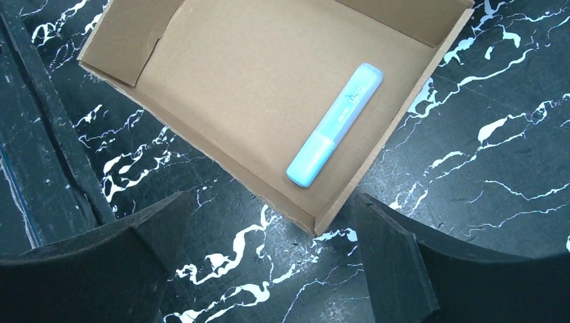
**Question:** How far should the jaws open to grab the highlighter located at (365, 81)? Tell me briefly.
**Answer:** 0.9 inches wide.

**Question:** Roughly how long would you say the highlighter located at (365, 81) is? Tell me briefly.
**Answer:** Maybe 4.6 inches.

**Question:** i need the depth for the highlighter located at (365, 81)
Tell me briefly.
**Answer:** Around 9.6 inches.

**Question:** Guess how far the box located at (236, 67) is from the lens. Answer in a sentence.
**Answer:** The camera is 11.3 inches from the box located at (236, 67).

